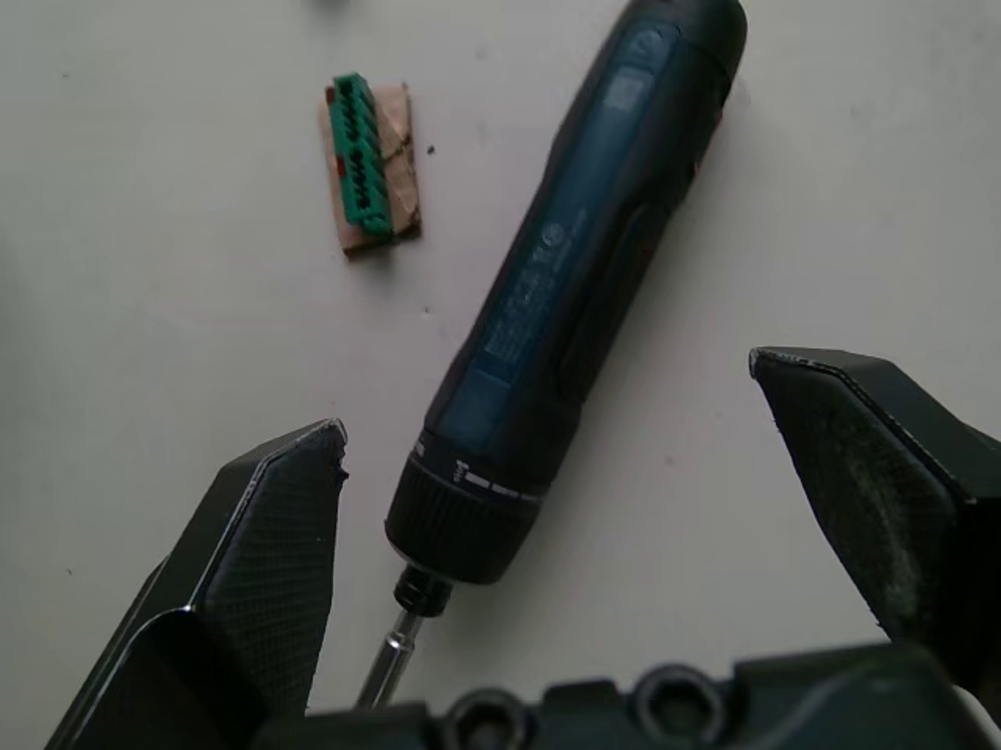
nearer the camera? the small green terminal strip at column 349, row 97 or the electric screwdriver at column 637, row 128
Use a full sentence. Of the small green terminal strip at column 349, row 97 and the electric screwdriver at column 637, row 128, the camera is closer to the electric screwdriver.
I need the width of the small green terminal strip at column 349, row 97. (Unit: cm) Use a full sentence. For the small green terminal strip at column 349, row 97, the width is 1.3 cm.
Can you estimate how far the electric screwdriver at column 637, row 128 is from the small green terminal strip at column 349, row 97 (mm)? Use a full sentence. The small green terminal strip at column 349, row 97 and the electric screwdriver at column 637, row 128 are 85 mm apart.
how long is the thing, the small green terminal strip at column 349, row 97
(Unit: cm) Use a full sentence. At its longest, the small green terminal strip at column 349, row 97 measures roughly 4.6 cm.
